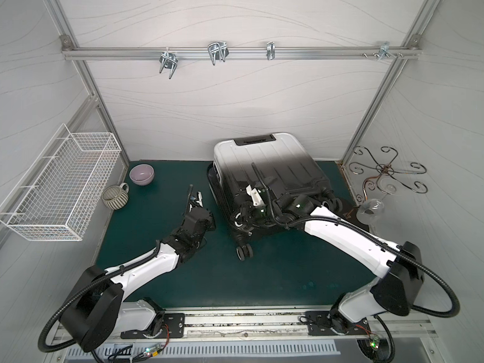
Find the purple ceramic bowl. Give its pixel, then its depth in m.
(141, 174), 1.140 m
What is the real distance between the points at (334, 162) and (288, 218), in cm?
86.2
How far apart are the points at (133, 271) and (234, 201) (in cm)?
38.2
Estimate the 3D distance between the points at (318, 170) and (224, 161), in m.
0.373
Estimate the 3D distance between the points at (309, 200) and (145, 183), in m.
0.807
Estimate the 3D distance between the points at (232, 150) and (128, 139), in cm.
55.0
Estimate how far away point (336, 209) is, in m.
0.832
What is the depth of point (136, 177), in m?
1.108
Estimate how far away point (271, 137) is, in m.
1.058
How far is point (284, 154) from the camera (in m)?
0.974
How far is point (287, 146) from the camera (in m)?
1.011
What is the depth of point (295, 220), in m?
0.548
